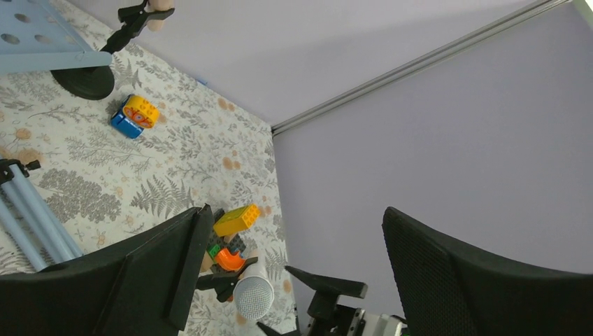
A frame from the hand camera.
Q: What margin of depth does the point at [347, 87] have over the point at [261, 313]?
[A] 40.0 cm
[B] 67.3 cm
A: B
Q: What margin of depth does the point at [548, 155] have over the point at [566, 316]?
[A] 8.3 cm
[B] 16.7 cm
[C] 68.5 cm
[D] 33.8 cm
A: C
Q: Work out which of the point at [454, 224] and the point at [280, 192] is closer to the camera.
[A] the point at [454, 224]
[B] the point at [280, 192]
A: A
